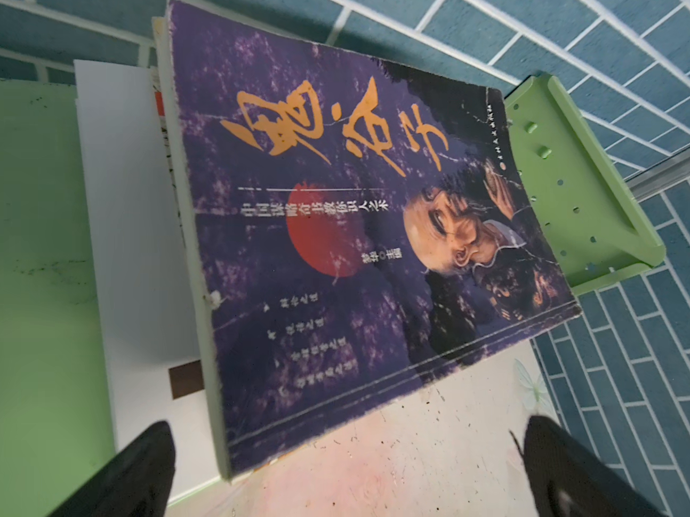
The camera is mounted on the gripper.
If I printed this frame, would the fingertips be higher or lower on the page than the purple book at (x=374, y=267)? Lower
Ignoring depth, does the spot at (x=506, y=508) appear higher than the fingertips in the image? No
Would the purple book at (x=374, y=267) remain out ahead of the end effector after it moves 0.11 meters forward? No
